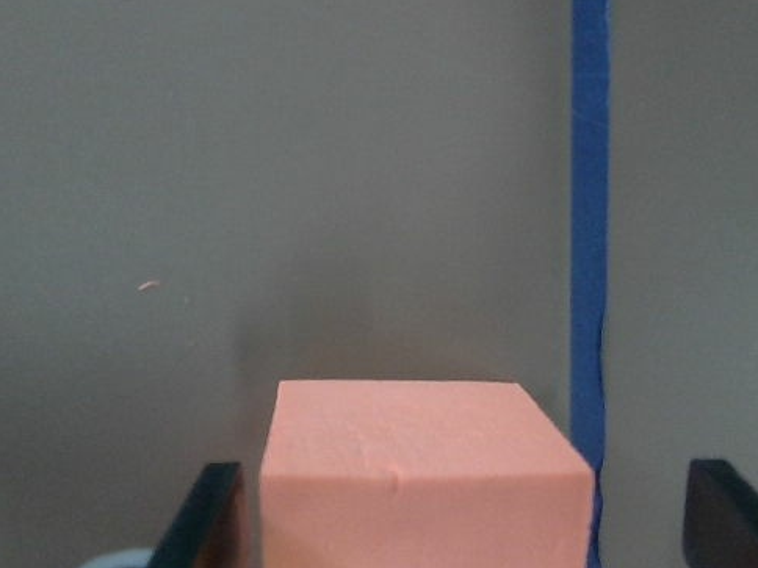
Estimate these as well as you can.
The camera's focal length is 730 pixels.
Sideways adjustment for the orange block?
left 0.8 cm
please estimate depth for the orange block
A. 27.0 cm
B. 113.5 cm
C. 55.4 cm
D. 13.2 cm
D
